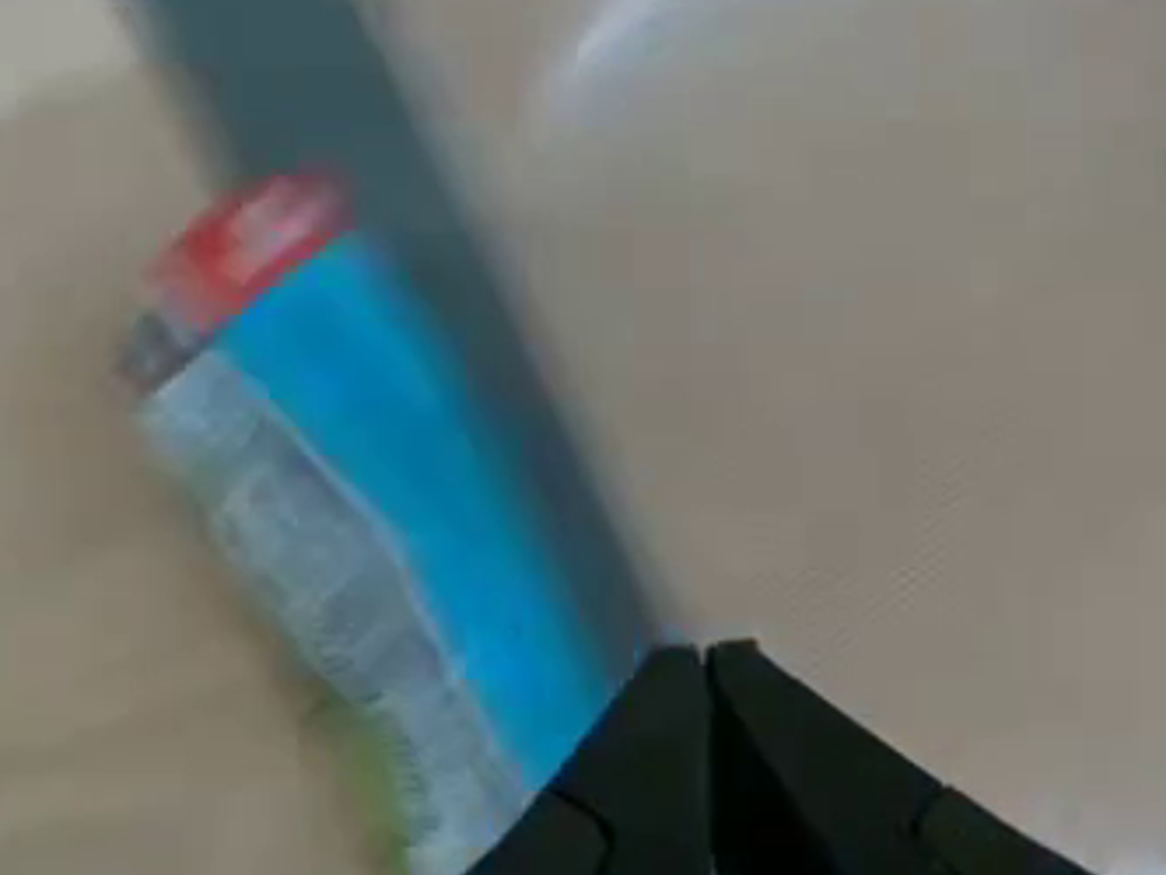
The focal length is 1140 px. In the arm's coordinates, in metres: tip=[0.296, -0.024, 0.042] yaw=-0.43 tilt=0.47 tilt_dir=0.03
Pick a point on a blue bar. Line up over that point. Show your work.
Blue bar: at (348, 523)
Spot straight below the gripper: (549, 596)
Error right in the image ≈ -0.026 m
Error up in the image ≈ 0.012 m
Image right, in the arm's axes = (cos(yaw), sin(yaw)) = (cos(-0.43), sin(-0.43)) = (0.909, -0.417)
Image up, in the arm's axes = (-sin(yaw), cos(yaw)) = (0.417, 0.909)
Move = error right * image right + error up * image up = -0.026 * (0.909, -0.417) + 0.012 * (0.417, 0.909) = (-0.019, 0.022) m
New position = tip + move = (0.296, -0.024) + (-0.019, 0.022) = (0.277, -0.002) m
Length of the move = sqrt((-0.019)^2 + 0.022^2) = 0.029 m
Lined up before the move (within 0.02 m)? 0.029 >= 0.02, so no
